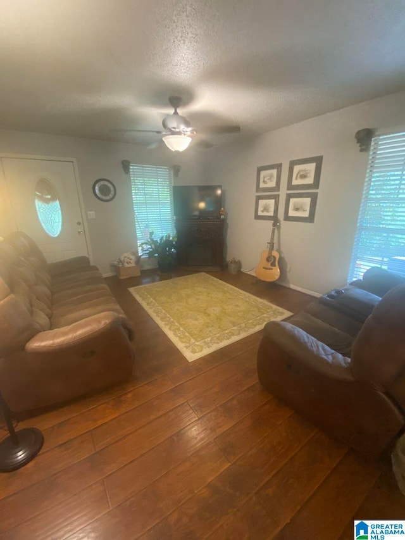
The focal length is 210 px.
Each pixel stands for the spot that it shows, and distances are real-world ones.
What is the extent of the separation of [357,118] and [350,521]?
11.2ft

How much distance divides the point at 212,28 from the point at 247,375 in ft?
8.03

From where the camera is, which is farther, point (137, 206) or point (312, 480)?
point (137, 206)

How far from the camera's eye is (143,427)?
1.34 meters

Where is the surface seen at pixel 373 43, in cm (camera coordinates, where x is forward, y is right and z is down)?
(147, 118, -157)

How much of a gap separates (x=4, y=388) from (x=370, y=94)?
3.98 metres

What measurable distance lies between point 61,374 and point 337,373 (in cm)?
163

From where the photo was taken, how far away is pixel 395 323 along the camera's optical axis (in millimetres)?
842

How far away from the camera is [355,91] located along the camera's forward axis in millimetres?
2139

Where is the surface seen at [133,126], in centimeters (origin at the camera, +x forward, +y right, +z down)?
(297, -97, -200)

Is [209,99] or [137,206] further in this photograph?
[137,206]

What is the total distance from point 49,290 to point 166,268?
2.25m

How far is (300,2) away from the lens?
1164mm

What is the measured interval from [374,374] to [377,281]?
5.00 feet

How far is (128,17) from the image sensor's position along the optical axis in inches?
49.3

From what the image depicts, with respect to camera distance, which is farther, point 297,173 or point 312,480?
point 297,173

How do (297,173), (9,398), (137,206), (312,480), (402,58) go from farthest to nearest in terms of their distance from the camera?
(137,206)
(297,173)
(402,58)
(9,398)
(312,480)

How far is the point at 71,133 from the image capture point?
3227mm

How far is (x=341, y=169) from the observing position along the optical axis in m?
2.65

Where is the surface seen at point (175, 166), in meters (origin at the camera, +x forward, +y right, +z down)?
(4.36, -0.55, -2.13)

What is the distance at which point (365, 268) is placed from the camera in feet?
8.60

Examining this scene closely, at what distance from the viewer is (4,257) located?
169 centimetres

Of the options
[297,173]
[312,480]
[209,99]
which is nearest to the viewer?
[312,480]
